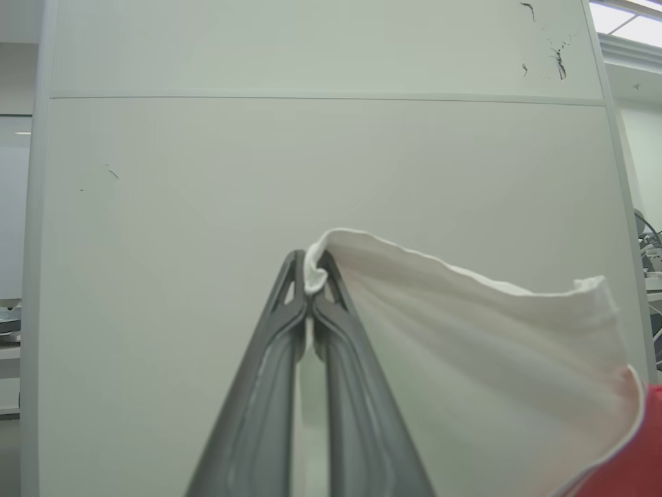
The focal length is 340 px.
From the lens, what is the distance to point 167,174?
50.1cm

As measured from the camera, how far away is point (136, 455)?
17.36 inches

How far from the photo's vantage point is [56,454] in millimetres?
409

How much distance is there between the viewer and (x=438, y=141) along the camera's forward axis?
1.952 feet

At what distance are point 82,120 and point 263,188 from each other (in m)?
0.324

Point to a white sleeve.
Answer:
(476, 344)

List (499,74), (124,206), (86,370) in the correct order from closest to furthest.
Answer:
(86,370) → (124,206) → (499,74)

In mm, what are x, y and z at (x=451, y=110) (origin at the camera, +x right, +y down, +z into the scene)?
(209, -243, 604)

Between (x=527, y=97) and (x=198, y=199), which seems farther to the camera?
(x=527, y=97)

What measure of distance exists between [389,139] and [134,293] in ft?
1.554

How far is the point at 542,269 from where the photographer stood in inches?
24.17

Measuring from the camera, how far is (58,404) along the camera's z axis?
0.420 m

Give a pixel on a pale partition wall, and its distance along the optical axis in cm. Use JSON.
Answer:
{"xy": [302, 158], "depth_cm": 54.2}

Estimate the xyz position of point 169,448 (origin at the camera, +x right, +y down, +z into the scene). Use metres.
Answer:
(-0.226, 0.282, 0.456)

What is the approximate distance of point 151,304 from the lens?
474 millimetres

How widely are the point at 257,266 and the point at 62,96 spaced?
1.440 ft

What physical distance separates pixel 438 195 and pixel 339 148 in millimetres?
185

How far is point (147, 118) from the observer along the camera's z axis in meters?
0.499

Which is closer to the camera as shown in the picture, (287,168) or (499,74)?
(287,168)
